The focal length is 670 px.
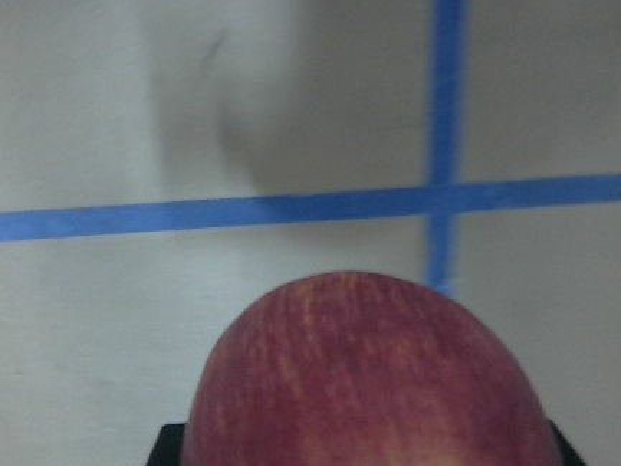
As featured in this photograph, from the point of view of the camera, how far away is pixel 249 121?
0.20m

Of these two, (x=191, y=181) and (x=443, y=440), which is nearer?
(x=443, y=440)

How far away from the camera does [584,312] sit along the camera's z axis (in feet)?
0.73

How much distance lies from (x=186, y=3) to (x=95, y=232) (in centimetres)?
7.7

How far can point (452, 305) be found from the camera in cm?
15.2

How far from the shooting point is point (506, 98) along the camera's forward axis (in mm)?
197

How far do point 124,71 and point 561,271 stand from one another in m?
0.15

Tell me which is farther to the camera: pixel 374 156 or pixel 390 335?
pixel 374 156

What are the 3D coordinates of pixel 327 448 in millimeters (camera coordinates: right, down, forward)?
(3, 36, 113)

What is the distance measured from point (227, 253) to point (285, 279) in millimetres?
21

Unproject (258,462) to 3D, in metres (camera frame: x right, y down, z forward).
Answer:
(-0.009, 0.039, 0.115)

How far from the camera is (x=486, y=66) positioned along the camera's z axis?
194 millimetres

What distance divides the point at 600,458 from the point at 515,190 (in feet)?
0.36

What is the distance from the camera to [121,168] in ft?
0.67

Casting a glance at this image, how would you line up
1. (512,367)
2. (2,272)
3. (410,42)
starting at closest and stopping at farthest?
(512,367)
(410,42)
(2,272)

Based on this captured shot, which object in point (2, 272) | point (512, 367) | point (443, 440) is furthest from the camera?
point (2, 272)

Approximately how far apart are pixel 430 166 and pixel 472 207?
19mm

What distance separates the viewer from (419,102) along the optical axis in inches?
7.74

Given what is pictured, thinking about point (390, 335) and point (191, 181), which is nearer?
point (390, 335)

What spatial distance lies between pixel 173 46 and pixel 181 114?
0.064ft

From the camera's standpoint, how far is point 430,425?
0.379 feet

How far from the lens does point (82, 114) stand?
0.20 m

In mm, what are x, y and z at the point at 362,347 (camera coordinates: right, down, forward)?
(10, 22, 128)
